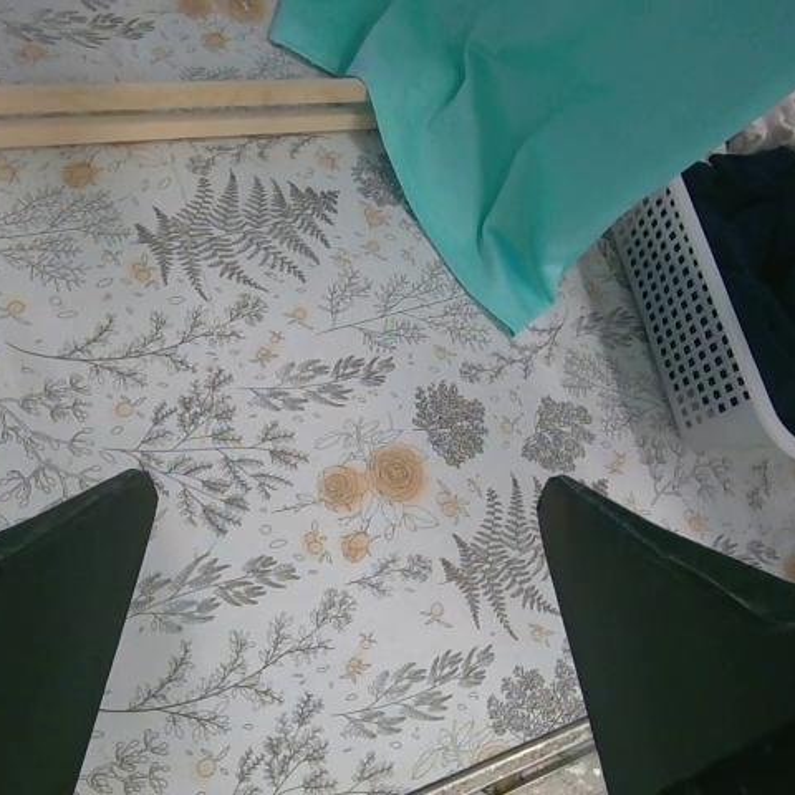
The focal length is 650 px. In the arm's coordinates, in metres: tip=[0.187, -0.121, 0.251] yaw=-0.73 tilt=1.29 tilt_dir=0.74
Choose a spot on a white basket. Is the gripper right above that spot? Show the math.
White basket: at (717, 393)
Going straight down, the gripper lands at: (206, 596)
Error right in the picture ≈ 0.346 m
Error up in the picture ≈ 0.147 m
Picture right, in the arm's axes = (cos(yaw), sin(yaw)) = (cos(-0.73), sin(-0.73)) = (0.745, -0.667)
Picture up, in the arm's axes = (-sin(yaw), cos(yaw)) = (0.667, 0.745)
Move = error right × picture right + error up × picture up = 0.346 × (0.745, -0.667) + 0.147 × (0.667, 0.745) = (0.356, -0.121) m
New position = tip + move = (0.187, -0.121) + (0.356, -0.121) = (0.543, -0.242) m
Distance to move = √(0.356² + (-0.121)²) = 0.376 m
Lined up (within 0.02 m)? 0.376 ≥ 0.02, so no
